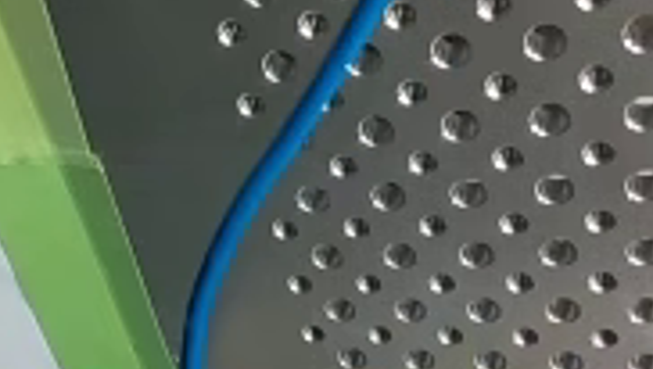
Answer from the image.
Query: Say how far the surface at (407, 87) is from the surface at (511, 173). (in inches)
Result: 1.3 inches
Query: Check if the surface at (116, 277) is closer to camera than the surface at (604, 177). Answer yes or no.
Result: no
Query: The surface at (66, 170) vs the surface at (597, 123), which is nearer the lens?
Result: the surface at (597, 123)
Query: Let me check the distance from the surface at (554, 19) to the surface at (66, 170). (in inches)
Result: 5.4 inches
Query: Is the surface at (511, 173) less than 20 inches from the camera? Answer yes or no.
Result: yes
Query: I'd like to know the distance between the surface at (597, 123) and the surface at (116, 277). (in inches)
Result: 5.8 inches
Query: What depth would a depth sensor at the camera report for the surface at (554, 19)? (in inches)
Result: 9.8 inches
